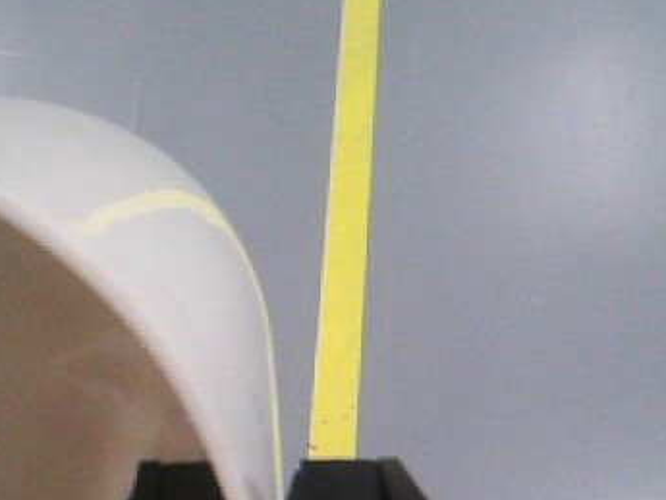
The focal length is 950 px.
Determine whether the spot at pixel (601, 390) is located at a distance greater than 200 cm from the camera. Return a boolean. False
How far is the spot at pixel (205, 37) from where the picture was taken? 146.5 cm.
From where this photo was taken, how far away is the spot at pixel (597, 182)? 130.4 cm.
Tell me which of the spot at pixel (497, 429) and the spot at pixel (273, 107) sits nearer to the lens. The spot at pixel (497, 429).
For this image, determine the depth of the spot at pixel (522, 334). 120.0 cm.
